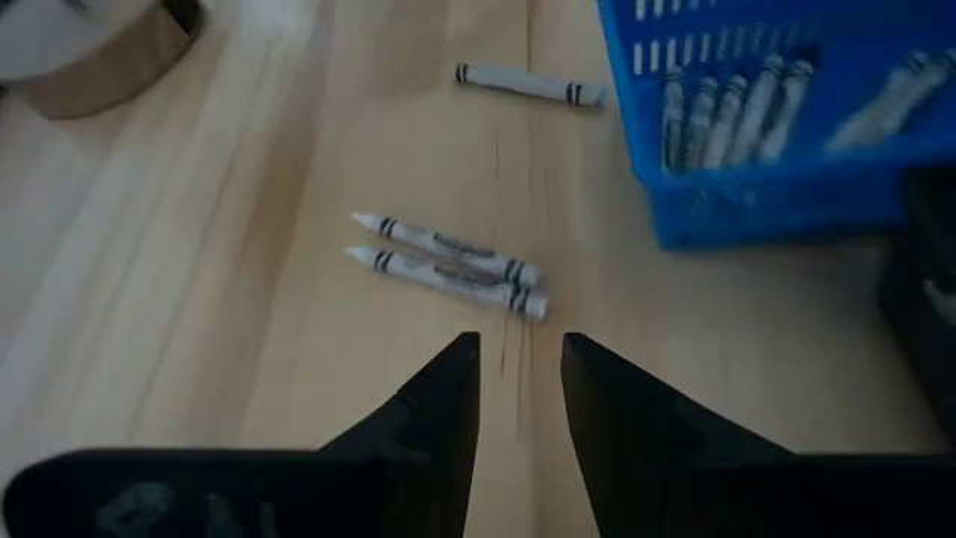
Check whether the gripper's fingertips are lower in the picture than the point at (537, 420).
no
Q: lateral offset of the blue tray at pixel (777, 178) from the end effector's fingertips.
7 cm to the right
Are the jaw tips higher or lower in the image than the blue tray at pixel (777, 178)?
lower
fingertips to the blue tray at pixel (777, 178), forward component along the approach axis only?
3 cm
